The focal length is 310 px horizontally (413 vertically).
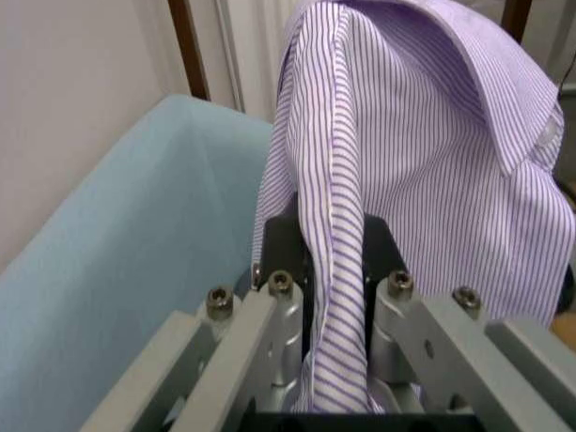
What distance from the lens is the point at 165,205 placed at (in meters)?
0.563

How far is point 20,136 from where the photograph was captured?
43.0cm

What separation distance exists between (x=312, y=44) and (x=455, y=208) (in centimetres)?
10.4

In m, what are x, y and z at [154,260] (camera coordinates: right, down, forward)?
(-0.236, 0.059, 0.539)

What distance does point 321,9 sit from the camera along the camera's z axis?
0.141 metres

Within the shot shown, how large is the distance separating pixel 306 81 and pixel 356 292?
2.81 inches

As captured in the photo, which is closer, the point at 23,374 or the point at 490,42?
the point at 490,42

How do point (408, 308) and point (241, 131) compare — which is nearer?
point (408, 308)

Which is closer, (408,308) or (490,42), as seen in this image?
(408,308)

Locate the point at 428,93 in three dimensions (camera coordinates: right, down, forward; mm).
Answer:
(75, -49, 161)

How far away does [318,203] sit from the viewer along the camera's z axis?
0.111 m

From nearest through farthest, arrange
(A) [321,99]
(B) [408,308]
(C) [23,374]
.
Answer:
(B) [408,308] → (A) [321,99] → (C) [23,374]

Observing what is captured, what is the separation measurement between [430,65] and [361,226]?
9.2 centimetres

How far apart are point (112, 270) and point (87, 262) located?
3.7 cm

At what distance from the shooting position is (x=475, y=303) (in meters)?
0.086

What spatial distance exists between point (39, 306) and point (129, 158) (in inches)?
9.21

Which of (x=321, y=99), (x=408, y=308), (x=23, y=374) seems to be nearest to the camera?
(x=408, y=308)

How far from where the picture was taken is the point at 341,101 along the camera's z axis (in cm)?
12.4

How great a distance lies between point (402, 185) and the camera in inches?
6.82

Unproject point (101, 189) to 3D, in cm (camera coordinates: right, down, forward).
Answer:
(-29.9, -3.2, 48.9)

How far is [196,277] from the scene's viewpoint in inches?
25.91

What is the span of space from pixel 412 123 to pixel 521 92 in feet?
0.166

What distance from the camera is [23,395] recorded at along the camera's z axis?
0.336 meters
